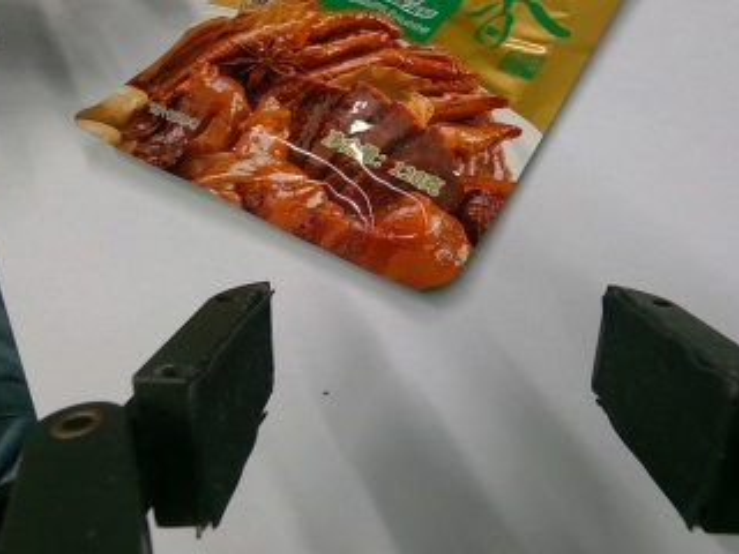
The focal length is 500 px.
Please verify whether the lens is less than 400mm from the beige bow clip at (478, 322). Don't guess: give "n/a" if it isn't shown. n/a
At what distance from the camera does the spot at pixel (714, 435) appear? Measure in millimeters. I'd estimate 64mm.
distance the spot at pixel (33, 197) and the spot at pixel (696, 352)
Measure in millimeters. Around 226mm.
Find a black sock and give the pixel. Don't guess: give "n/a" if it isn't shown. n/a
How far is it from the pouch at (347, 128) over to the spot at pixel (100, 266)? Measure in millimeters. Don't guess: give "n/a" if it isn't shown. I'd say 98mm.
